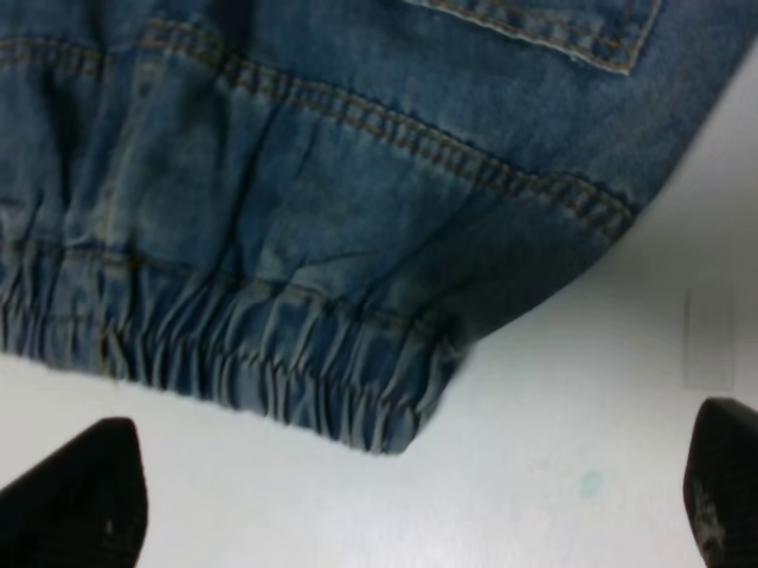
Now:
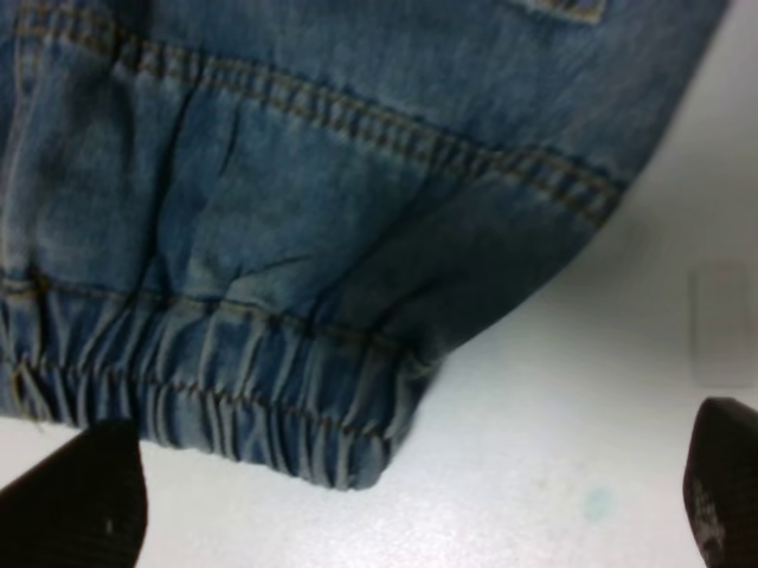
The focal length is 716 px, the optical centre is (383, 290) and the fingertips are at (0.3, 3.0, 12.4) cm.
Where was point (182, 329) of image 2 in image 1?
[251, 307]
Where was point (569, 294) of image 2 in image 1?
[581, 298]
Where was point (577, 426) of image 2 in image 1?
[580, 415]
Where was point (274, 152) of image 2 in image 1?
[343, 162]
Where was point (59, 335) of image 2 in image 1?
[145, 305]
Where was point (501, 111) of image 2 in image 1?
[539, 142]
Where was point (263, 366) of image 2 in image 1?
[316, 343]
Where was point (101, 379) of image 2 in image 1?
[176, 346]
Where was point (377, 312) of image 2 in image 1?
[420, 302]
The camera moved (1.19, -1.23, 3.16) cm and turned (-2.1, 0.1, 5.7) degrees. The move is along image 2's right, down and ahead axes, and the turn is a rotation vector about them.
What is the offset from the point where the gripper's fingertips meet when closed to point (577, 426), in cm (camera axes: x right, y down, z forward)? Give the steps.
Same point in image 1: (580, 415)
Lens distortion: small
Without the rotation = (580, 415) rotated by (2.1, -0.1, -5.7) degrees = (588, 368)
Shift in y = 368 - 426 = -58 px
Pixels from centre = 368 - 290 = 78 px
Depth = (focal length * move down - pixels from centre * move ahead) / shift = (716 * (-1.23) - 78 * 3.16) / (-58) = (-880.68 - 246.48) / (-58) = -1127.16 / (-58) = 19.4 cm
Right of the camera = (x - centre x) * depth / focal length = (577 - 383) * 19.4 / 716 = 5.3 cm
Down from the camera = (y - centre y) * depth / focal length = (426 - 290) * 19.4 / 716 = 3.7 cm
Offset = (right, down, depth) - fingertips = (5.3, 3.7, 19.4) - (0.3, 3.0, 12.4) = (5.0, 0.7, 7.0) cm
Between the fingers? no
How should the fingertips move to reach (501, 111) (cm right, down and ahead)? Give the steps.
Same point in image 1: (539, 142)
Lens distortion: small
Without the rotation = (539, 142) rotated by (2.1, -0.1, -5.7) degrees = (522, 100)
Shift in x = 522 - 501 = 21 px
Pixels from centre = 522 - 383 = 139 px
Depth = (focal length * move right - pixels from centre * move ahead) / shift = (716 * 1.19 - 139 * 3.16) / 21 = (852.04 - 439.24) / 21 = 412.8 / 21 = 19.7 cm
Right of the camera = (x - centre x) * depth / focal length = (501 - 383) * 19.7 / 716 = 3.2 cm
Down from the camera = (y - centre y) * depth / focal length = (111 - 290) * 19.7 / 716 = -4.9 cm
Offset = (right, down, depth) - fingertips = (3.2, -4.9, 19.7) - (0.3, 3.0, 12.4) = (2.9, -7.9, 7.3) cm
Between the fingers? no
